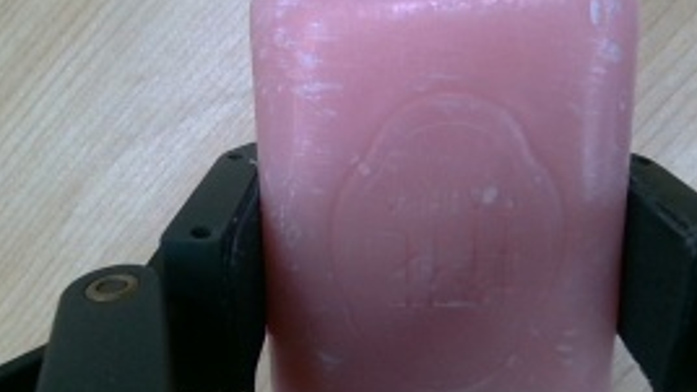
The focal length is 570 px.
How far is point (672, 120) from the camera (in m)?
0.15
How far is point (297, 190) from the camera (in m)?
0.07
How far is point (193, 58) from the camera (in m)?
0.15
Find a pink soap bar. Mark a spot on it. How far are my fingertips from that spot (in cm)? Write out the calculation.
Where the fingertips would meet: at (422, 214), depth: about 11.4 cm
Pink soap bar: at (446, 66), depth: about 6.4 cm
Forward = object depth - fingertip depth = 6.4 - 11.4 = -5.0 cm
Right of the fingertips: about -0.1 cm
Down from the fingertips: about -2.0 cm
Straight-line distance = sqrt(forward^2 + right^2 + down^2) = sqrt((-5.0)^2 + (-0.1)^2 + (-2.0)^2) = 5.4 cm
